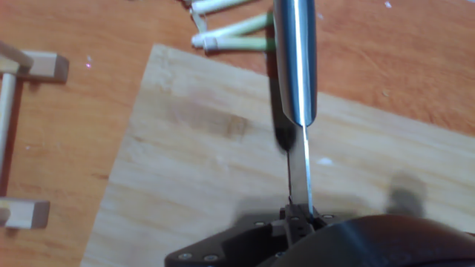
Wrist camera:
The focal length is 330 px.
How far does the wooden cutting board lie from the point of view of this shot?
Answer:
25.8 centimetres
